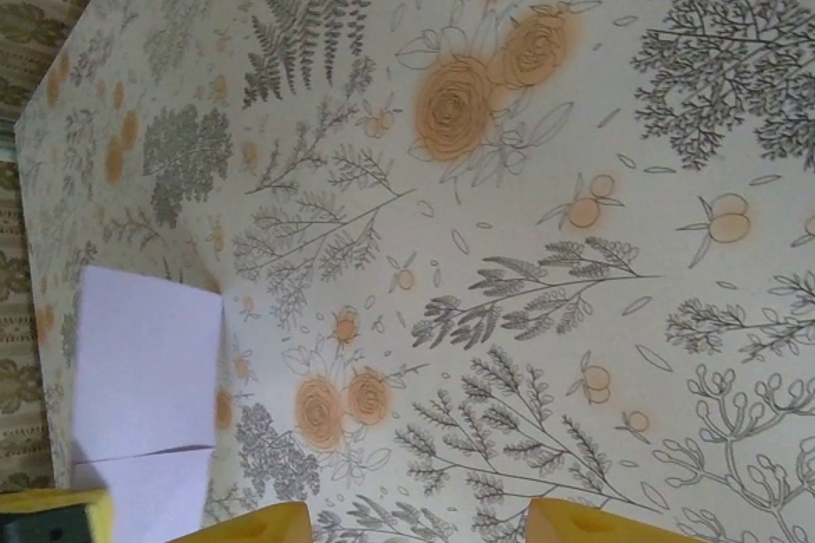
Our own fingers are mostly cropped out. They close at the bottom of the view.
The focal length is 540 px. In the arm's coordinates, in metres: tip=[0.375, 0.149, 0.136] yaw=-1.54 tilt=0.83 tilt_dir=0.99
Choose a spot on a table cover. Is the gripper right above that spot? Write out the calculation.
Table cover: at (521, 237)
Going straight down, the gripper lands at: (655, 421)
Gap right in the picture: about -0.048 m
Gap up in the picture: about 0.068 m
Picture right, in the arm's axes = (cos(yaw), sin(yaw)) = (cos(-1.54), sin(-1.54)) = (0.031, -1.000)
Picture up, in the arm's axes = (-sin(yaw), cos(yaw)) = (1.000, 0.031)
Move = gap right * picture right + gap up * picture up = -0.048 * (0.031, -1.000) + 0.068 * (1.000, 0.031) = (0.067, 0.050) m
Goal = tip + move = (0.375, 0.149) + (0.067, 0.050) = (0.442, 0.199) m
Distance to move = sqrt(0.067^2 + 0.050^2) = 0.084 m
Lined up (within 0.02 m)? 0.084 >= 0.02, so no
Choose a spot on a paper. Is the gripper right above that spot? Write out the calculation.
Paper: at (149, 328)
Going straight down, the gripper lands at: (655, 421)
Gap right in the picture: about -0.262 m
Gap up in the picture: about 0.033 m
Picture right, in the arm's axes = (cos(yaw), sin(yaw)) = (cos(-1.54), sin(-1.54)) = (0.031, -1.000)
Picture up, in the arm's axes = (-sin(yaw), cos(yaw)) = (1.000, 0.031)
Move = gap right * picture right + gap up * picture up = -0.262 * (0.031, -1.000) + 0.033 * (1.000, 0.031) = (0.025, 0.263) m
Goal = tip + move = (0.375, 0.149) + (0.025, 0.263) = (0.400, 0.412) m
Distance to move = sqrt(0.025^2 + 0.263^2) = 0.264 m
Lined up (within 0.02 m)? 0.264 >= 0.02, so no
